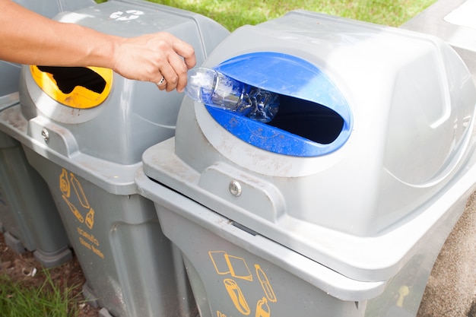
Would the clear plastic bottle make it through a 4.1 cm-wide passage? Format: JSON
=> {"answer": false}
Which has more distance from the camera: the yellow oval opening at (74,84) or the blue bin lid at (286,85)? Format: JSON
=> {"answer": "yellow oval opening"}
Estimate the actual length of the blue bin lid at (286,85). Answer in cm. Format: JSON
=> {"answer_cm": 31}
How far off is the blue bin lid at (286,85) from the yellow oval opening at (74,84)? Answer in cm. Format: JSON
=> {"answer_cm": 63}
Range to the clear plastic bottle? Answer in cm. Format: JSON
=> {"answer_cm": 165}
